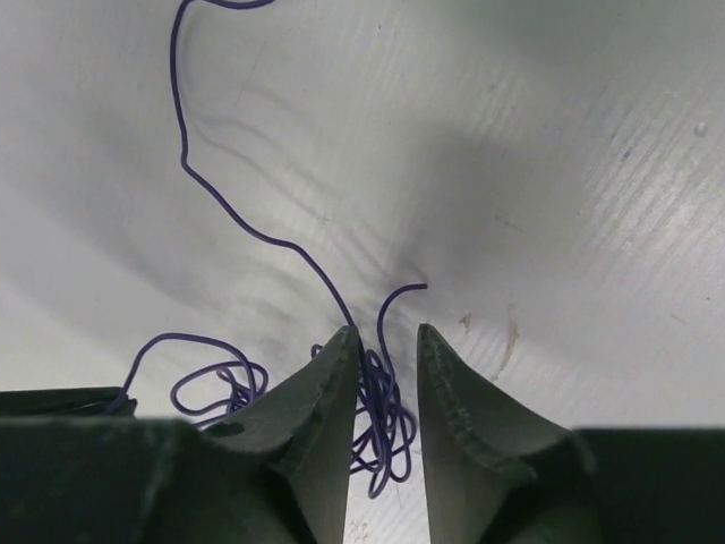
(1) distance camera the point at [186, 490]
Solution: ~3.6 cm
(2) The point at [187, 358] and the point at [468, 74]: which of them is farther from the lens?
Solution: the point at [187, 358]
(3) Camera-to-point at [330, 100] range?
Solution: ~15.3 cm
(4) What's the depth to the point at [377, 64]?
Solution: ~14.4 cm
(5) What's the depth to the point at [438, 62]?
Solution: ~13.9 cm
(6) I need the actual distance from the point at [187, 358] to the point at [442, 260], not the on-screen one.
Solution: ~12.2 cm
